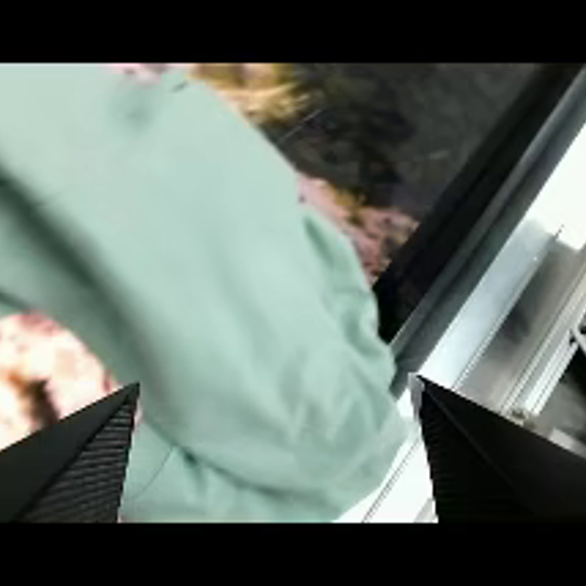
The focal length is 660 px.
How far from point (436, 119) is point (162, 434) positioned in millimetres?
328

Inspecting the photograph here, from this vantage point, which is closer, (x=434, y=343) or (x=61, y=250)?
(x=61, y=250)

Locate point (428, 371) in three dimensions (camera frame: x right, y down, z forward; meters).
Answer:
(0.106, 0.061, 0.518)

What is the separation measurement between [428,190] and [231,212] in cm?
18.7

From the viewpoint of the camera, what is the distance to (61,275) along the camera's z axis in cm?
38.1

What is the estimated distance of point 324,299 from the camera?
1.546 feet

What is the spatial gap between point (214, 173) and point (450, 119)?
0.227 metres

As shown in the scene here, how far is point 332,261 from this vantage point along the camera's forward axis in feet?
1.548

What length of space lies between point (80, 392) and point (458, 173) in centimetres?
34.8

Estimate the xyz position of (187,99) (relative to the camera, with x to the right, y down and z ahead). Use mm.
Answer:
(-66, -121, 410)

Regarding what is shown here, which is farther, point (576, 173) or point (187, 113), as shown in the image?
point (576, 173)

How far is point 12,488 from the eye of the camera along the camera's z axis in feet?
0.393

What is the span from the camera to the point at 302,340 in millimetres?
453

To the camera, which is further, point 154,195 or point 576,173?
point 576,173

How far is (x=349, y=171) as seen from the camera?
493 millimetres

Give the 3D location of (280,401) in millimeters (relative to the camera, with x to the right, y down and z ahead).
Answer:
(-8, 73, 444)

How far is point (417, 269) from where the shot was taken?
530 millimetres

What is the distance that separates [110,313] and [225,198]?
0.104m

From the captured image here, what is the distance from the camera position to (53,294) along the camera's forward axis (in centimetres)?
37.5

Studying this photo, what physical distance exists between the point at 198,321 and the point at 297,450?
11.9 cm

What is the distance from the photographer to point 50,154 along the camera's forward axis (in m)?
0.366
